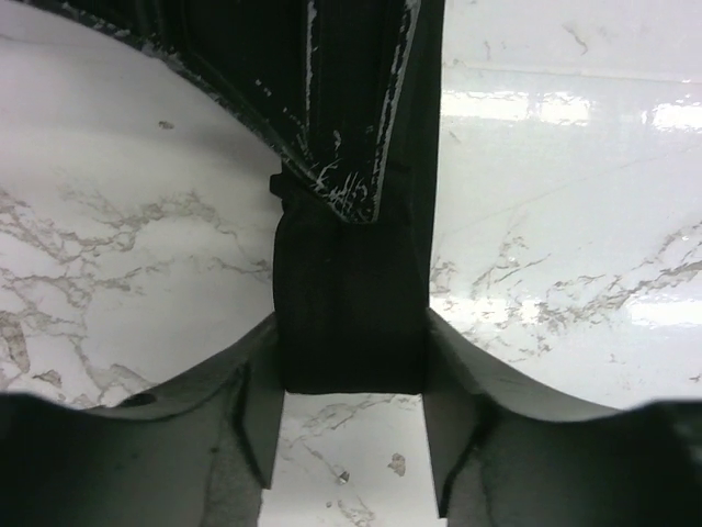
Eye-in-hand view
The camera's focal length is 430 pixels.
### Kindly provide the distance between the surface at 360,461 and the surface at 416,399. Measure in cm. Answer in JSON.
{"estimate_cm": 3.7}

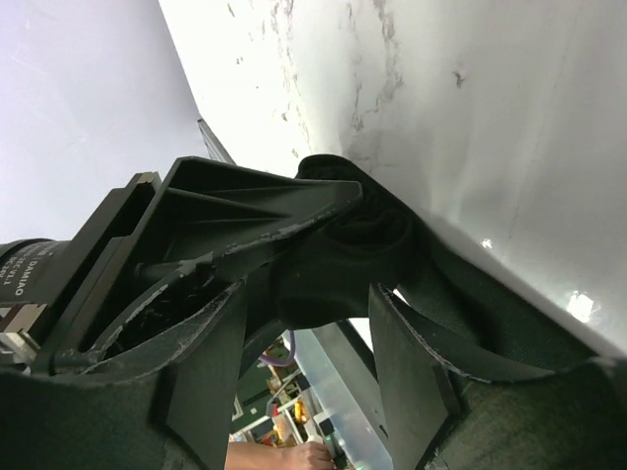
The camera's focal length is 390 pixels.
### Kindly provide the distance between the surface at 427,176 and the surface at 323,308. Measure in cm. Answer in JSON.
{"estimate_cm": 6.4}

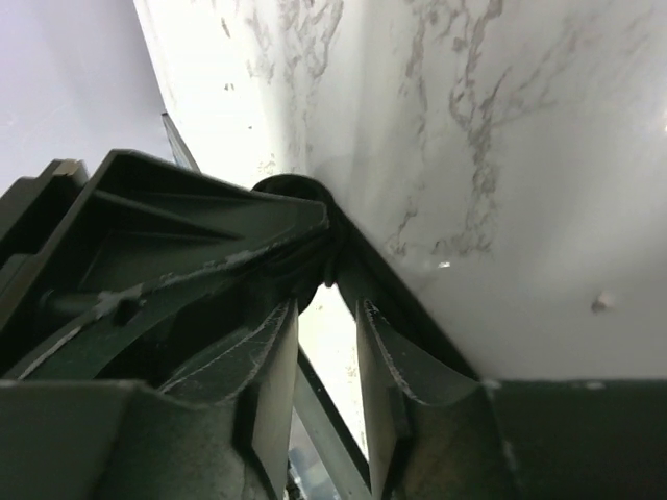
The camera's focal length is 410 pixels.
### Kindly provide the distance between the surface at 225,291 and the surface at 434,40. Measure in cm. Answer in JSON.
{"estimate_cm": 10.5}

